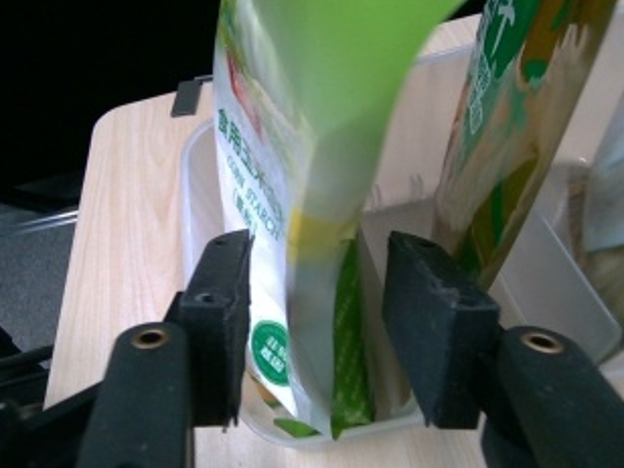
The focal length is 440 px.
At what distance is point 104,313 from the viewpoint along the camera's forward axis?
261 mm

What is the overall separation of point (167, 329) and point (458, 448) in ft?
0.581

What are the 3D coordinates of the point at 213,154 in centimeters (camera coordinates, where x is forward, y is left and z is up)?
(21.3, 4.9, 3.9)

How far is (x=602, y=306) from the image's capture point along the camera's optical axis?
181 millimetres

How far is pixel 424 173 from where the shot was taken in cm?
26.4

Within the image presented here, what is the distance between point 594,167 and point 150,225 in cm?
25.9

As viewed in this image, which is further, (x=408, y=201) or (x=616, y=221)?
(x=408, y=201)

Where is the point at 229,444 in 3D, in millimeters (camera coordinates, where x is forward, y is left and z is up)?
(211, 40, -103)

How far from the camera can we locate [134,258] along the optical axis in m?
0.282

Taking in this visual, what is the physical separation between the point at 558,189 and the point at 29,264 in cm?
122.1

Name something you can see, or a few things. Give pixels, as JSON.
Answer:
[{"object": "clear tub", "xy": [556, 284]}, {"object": "light green pouch", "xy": [306, 183]}]

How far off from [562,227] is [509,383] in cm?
21.9

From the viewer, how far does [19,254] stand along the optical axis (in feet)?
3.684

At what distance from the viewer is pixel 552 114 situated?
0.334 ft

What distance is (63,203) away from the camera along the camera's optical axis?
1.169 m

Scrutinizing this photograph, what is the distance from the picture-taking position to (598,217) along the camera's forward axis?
0.198 meters

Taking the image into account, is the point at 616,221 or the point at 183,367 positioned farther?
the point at 616,221

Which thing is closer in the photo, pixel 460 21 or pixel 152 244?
pixel 152 244
